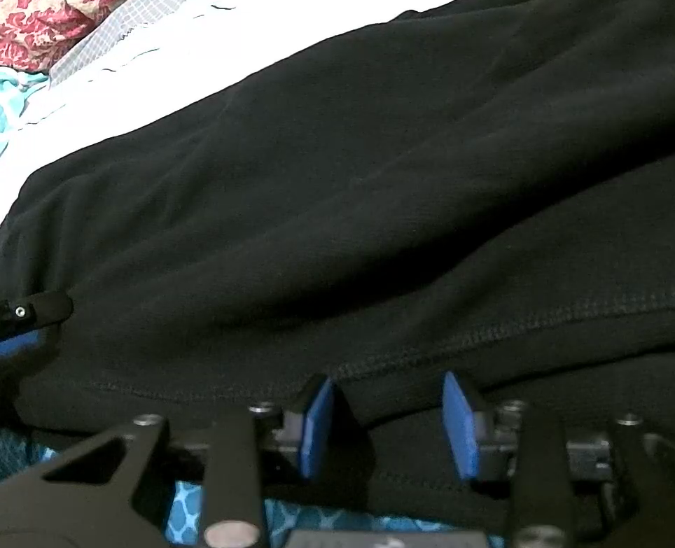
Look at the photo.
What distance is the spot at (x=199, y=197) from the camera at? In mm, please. 201 mm
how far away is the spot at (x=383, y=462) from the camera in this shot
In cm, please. 12.9 cm
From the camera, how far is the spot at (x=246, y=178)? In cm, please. 19.1 cm
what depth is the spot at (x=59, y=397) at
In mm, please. 196 mm
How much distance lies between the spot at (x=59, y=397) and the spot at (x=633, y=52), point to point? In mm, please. 245 mm
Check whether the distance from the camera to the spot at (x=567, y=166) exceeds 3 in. yes
